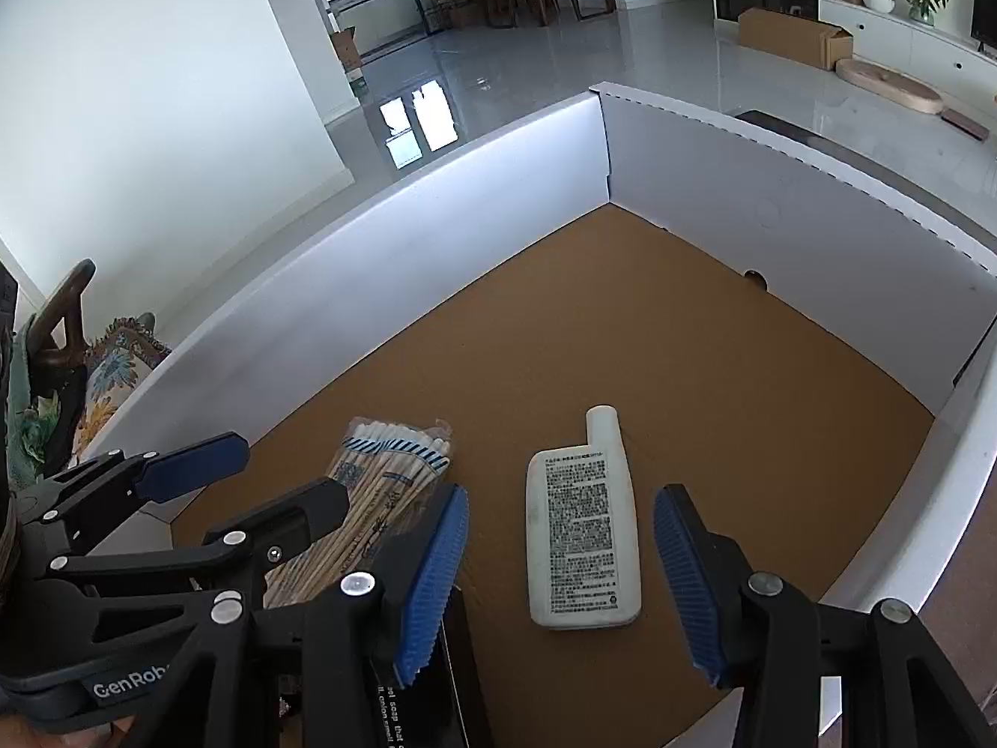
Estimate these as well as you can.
[INFO] the white bottle camera range: 18 centimetres
[INFO] depth of the swabs: 20 centimetres
[INFO] the white bottle width across: 5 centimetres
